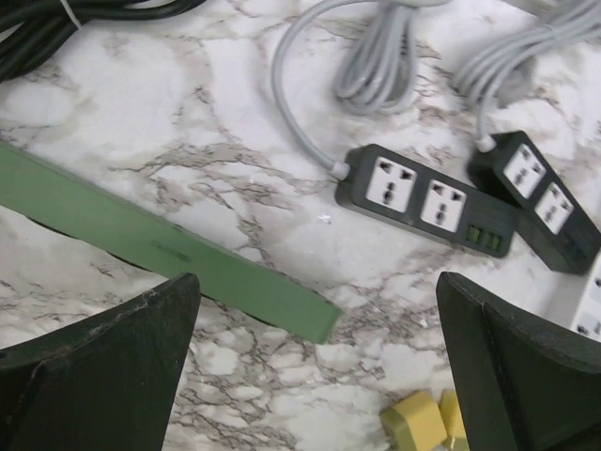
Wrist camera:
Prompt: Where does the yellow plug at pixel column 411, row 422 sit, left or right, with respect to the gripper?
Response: right

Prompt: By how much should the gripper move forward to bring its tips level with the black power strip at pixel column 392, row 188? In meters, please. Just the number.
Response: 0.141

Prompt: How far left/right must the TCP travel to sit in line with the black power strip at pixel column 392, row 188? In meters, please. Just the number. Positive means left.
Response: -0.048

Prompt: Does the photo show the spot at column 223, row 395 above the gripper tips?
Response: no

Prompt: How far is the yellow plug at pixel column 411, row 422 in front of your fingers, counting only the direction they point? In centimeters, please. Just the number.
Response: 1.0

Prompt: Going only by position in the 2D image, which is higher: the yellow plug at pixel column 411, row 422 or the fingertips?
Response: the fingertips

